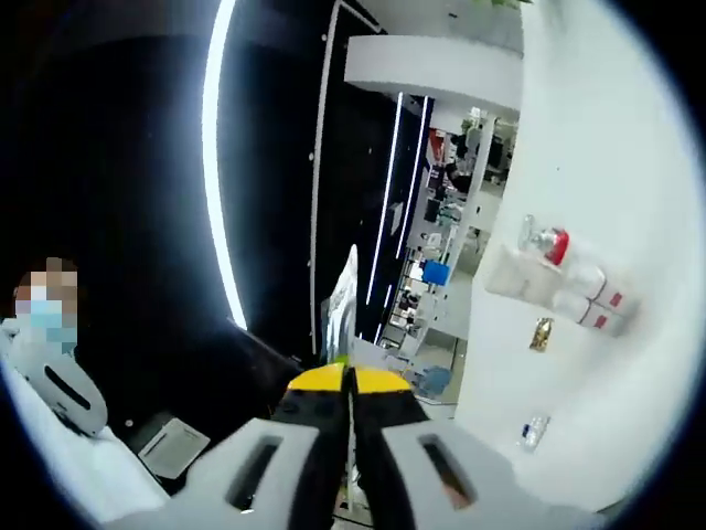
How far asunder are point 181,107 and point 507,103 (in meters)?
3.03

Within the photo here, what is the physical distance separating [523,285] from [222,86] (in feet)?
7.20

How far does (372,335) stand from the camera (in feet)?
20.17

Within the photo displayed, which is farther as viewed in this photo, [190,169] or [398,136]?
[398,136]

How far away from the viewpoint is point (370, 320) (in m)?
5.96

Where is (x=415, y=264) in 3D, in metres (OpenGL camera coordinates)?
(1.612, -0.015, -5.664)

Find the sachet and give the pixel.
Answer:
(344, 296)

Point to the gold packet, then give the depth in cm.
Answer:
(539,334), 30.8 cm

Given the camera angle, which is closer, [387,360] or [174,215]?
[174,215]

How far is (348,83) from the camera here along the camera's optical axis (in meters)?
2.38

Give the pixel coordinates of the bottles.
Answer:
(557,278)

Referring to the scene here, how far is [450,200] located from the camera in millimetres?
4586

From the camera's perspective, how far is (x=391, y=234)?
225.41 inches

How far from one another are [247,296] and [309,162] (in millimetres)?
1750

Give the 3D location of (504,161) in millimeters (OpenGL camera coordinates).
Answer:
(1965, 1305, -2274)

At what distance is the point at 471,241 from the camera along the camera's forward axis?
3480 millimetres

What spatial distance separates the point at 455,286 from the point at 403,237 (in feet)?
10.80

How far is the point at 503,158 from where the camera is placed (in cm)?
226.4

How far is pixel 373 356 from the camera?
14.543 feet
